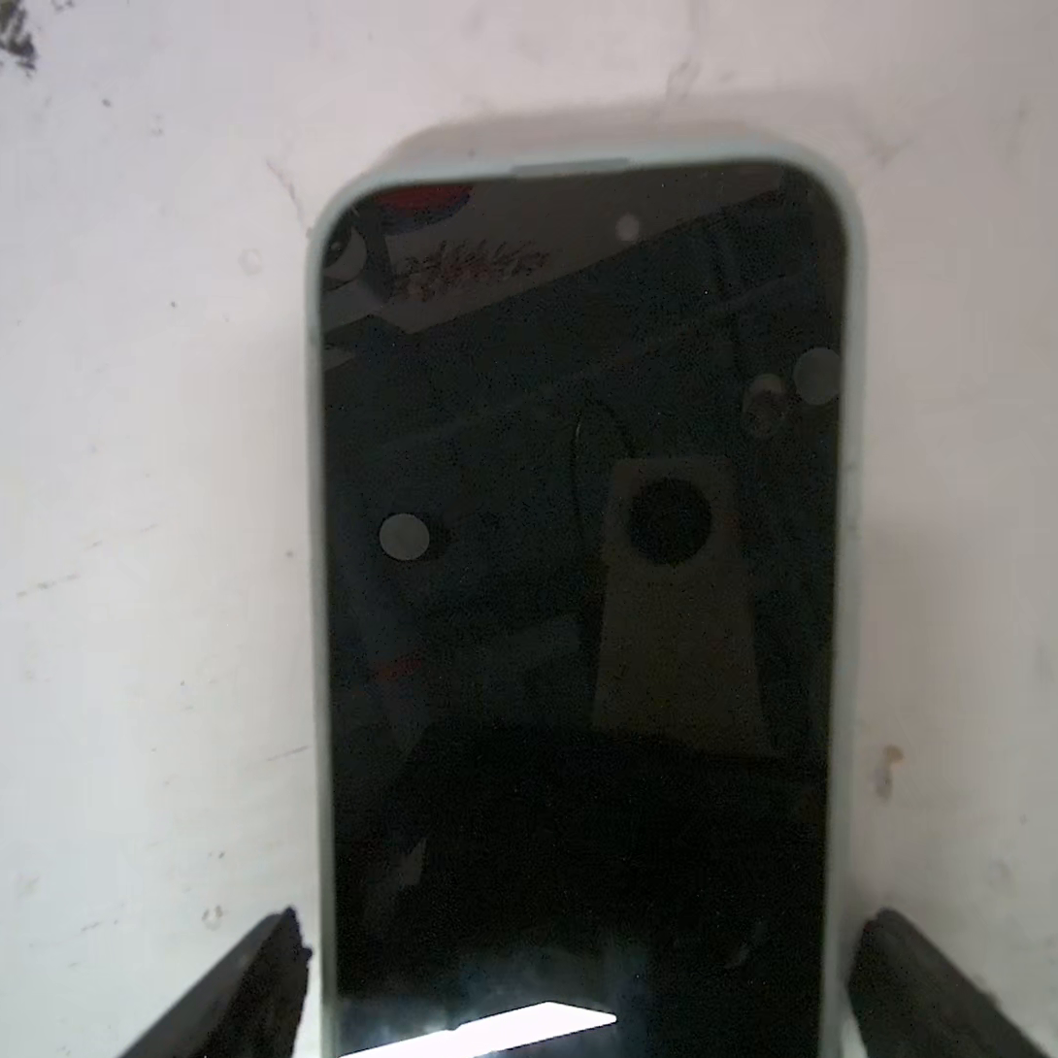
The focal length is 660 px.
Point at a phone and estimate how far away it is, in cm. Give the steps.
Position in the image: (677, 487)
Endpoints: (326, 663), (834, 656)
Size in the image = √((834 - 326)² + (663 - 656)²) = 508 px
True size ≈ 6.8 cm
Distance = focal length · true size / size in the image = 660 · 6.8 / 508 = 8.8 cm
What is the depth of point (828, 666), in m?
0.084
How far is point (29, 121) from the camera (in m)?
0.103
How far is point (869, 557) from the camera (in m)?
0.092
